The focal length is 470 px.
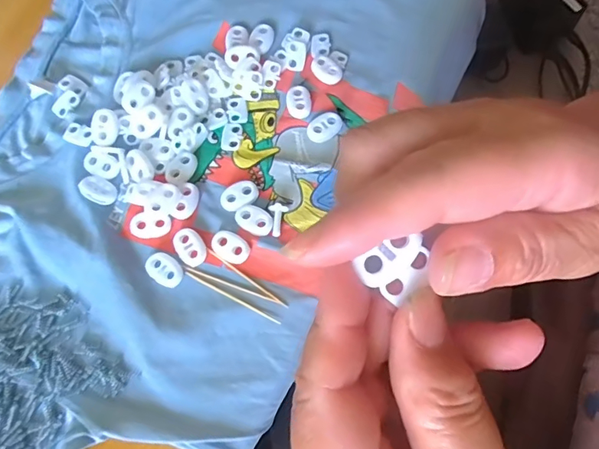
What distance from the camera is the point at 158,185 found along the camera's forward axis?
0.895 ft

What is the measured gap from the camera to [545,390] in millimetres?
169

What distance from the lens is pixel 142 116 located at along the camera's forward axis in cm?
28.7

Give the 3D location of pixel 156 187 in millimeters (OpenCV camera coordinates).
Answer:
(-82, -21, 269)

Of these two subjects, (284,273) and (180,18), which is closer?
(284,273)

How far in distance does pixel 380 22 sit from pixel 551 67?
1.217 feet

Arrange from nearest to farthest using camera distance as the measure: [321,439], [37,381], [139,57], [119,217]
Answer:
1. [321,439]
2. [37,381]
3. [119,217]
4. [139,57]

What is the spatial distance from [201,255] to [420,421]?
0.553ft

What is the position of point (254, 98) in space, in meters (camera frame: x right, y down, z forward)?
(-0.029, -0.080, 0.299)

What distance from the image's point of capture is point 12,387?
0.241m

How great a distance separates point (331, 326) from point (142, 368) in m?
0.156

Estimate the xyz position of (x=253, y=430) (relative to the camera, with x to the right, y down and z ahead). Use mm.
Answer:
(-23, 103, 235)

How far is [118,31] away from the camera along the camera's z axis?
12.55 inches

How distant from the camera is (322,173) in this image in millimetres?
279

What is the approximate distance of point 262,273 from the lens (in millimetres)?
262

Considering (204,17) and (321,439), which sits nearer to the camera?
(321,439)

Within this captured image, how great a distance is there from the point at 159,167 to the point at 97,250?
0.200ft

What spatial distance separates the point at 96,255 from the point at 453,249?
0.203 m

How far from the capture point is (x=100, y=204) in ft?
0.897

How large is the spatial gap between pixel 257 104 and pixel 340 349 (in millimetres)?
209

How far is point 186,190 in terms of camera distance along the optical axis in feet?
0.902

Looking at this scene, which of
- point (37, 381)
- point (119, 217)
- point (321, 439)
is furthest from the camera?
point (119, 217)
